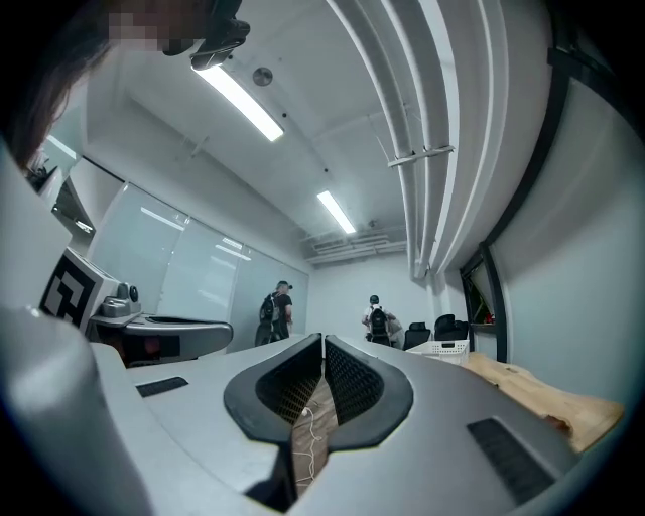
Q: The spot at x=252, y=202 closer than 5 meters to the lens?
A: Yes.
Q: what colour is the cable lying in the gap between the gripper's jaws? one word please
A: white
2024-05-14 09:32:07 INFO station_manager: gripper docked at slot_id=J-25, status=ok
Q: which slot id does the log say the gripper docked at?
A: J-25
Q: Please report the distance between the lens and the white basket at x=452, y=348. (Unit: m)
A: 0.63 meters.
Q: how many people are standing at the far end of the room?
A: two people
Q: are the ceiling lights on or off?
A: they're on
